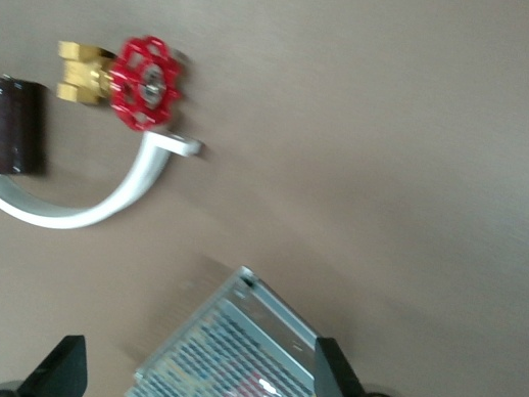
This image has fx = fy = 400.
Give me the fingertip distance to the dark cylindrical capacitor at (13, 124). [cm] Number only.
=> 19.5
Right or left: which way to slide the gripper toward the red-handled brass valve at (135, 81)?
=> left
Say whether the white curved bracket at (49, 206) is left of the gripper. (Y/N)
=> Y
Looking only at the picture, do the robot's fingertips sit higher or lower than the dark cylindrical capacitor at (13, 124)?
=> lower
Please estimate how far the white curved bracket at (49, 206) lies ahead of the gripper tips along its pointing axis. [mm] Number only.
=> 126
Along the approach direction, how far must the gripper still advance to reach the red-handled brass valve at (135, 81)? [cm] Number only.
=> 5.3
